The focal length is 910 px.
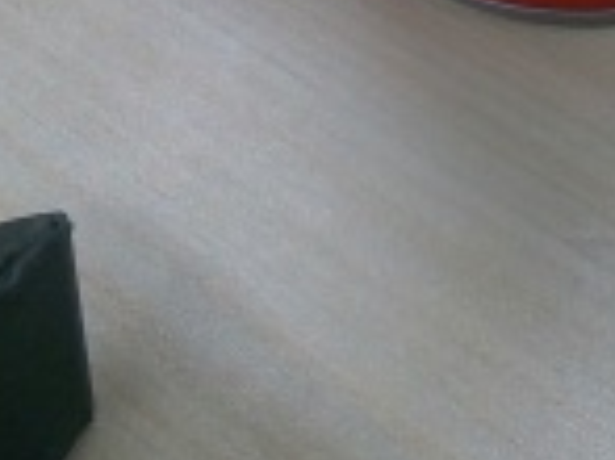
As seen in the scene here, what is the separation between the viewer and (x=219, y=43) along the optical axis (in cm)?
12.5

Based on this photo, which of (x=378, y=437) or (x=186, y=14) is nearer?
(x=378, y=437)

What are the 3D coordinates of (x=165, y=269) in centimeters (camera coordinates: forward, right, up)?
(11.2, -1.6, -0.5)

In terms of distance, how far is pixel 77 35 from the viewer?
0.418 ft

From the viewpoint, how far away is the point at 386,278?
4.26 inches

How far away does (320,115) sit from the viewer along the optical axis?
118 millimetres

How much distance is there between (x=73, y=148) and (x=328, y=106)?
0.108 feet

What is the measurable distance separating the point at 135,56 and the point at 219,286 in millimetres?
36

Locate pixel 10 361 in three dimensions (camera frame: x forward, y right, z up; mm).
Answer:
(76, -23, -10)

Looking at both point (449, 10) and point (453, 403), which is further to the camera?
point (449, 10)

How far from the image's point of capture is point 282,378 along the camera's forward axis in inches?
4.14

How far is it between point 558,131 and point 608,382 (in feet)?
0.107

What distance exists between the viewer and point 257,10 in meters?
0.126

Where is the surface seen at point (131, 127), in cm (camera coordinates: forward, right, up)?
(12.1, -2.2, 1.3)

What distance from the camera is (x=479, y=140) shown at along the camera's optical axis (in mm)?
114

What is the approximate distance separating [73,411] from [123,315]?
21 mm

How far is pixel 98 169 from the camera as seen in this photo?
119mm

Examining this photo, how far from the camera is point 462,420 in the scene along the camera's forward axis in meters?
0.101

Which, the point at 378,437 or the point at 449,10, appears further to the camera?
the point at 449,10

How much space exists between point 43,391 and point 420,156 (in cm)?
5.4

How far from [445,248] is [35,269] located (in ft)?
0.161
